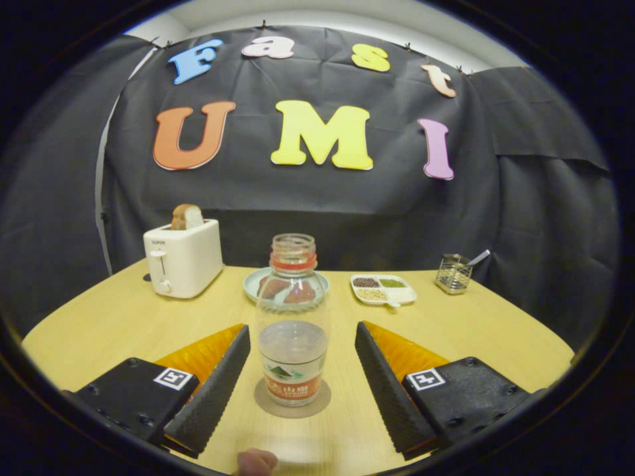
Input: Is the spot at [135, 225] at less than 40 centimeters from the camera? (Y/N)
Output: N.
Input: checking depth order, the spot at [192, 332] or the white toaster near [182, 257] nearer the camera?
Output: The spot at [192, 332] sits closer.
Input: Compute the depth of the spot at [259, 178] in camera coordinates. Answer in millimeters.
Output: Estimated at 668 millimeters.
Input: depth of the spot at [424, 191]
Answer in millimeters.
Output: It's about 737 millimeters away.
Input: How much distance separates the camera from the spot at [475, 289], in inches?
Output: It's 20.8 inches away.
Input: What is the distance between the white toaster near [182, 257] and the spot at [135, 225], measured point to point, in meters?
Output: Somewhere around 0.515 meters.
